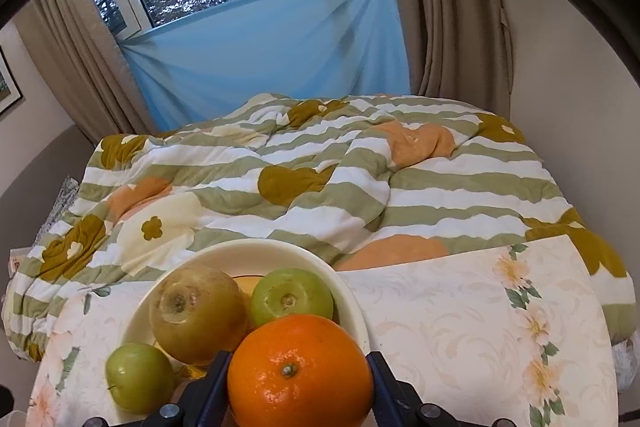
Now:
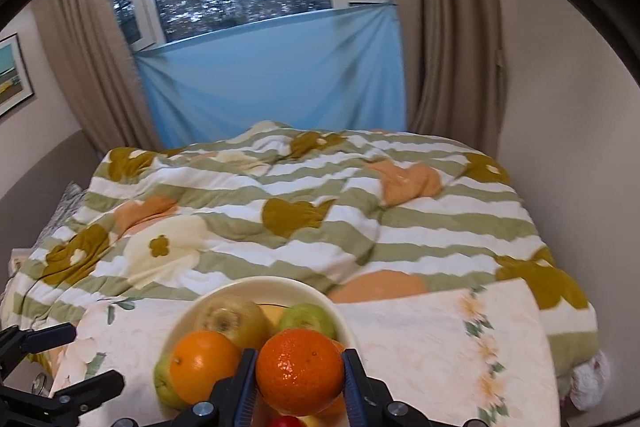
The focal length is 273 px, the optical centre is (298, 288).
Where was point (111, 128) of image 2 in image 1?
[103, 119]
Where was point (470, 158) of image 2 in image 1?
[483, 118]
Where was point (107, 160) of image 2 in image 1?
[100, 149]
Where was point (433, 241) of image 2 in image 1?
[451, 203]
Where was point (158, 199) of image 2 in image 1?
[151, 181]
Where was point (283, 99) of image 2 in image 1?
[279, 71]
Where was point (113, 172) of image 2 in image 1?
[106, 160]
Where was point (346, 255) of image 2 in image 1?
[353, 219]
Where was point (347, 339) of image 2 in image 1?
[352, 317]
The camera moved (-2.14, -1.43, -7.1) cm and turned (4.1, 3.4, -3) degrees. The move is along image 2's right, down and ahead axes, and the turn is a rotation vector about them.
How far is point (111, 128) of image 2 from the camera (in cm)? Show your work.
Match in image 1: (103, 119)
Lens distortion: too large to triangulate
Estimated depth ≈ 100.3 cm
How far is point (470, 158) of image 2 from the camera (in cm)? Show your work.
Match in image 1: (483, 118)
Lens distortion: too large to triangulate
Estimated depth ≈ 75.0 cm
